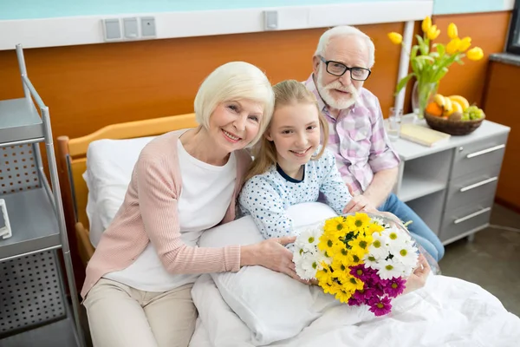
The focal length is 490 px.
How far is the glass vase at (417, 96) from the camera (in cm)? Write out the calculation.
Edge pixels: (437, 84), (415, 119)
Actual size ~ 23.5 cm
Size in the image = sqrt((437 - 415)**2 + (119 - 84)**2) = 41 px
Depth = focal length * actual size / size in the image = 490 * 23.5 / 41 = 280.9 cm
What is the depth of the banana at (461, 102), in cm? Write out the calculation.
Edge pixels: (450, 95), (467, 108)
Actual size ~ 11.4 cm
Size in the image = sqrt((467 - 450)**2 + (108 - 95)**2) = 21 px
Depth = focal length * actual size / size in the image = 490 * 11.4 / 21 = 266.0 cm
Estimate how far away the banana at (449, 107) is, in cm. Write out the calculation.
Edge pixels: (446, 96), (448, 115)
Actual size ~ 10.0 cm
Size in the image = sqrt((448 - 446)**2 + (115 - 96)**2) = 19 px
Depth = focal length * actual size / size in the image = 490 * 10.0 / 19 = 257.9 cm
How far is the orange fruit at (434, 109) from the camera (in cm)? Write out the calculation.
Edge pixels: (427, 105), (443, 113)
Actual size ~ 9.4 cm
Size in the image = sqrt((443 - 427)**2 + (113 - 105)**2) = 18 px
Depth = focal length * actual size / size in the image = 490 * 9.4 / 18 = 255.9 cm
